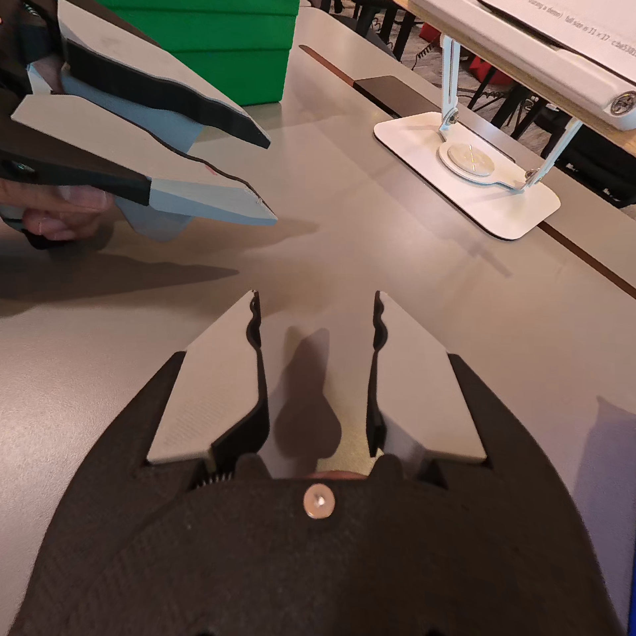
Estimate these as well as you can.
Q: How much farther into the scene does the point at (273, 219) lie than the point at (595, 578)?
Options: 11.0 cm | 20.4 cm
A: 11.0 cm
Q: Check if the point at (155, 437) is closer to camera than the point at (623, 68).
Options: Yes | No
A: Yes
Q: depth of the point at (69, 88)
Options: 12.6 cm | 6.6 cm
A: 12.6 cm
Q: Is the point at (97, 182) at less than 20 cm from the camera?
Options: Yes | No
A: Yes
Q: Estimate depth: the point at (213, 25).
Options: 23.5 cm | 7.8 cm | 13.6 cm
A: 23.5 cm
Q: Estimate how far the point at (213, 25) lies from the point at (155, 437) in the physical scene.
Options: 52.4 cm | 33.7 cm
A: 33.7 cm
Q: Kindly provide the distance between the point at (623, 68) and the point at (273, 219).
Options: 24.2 cm | 39.4 cm
A: 24.2 cm
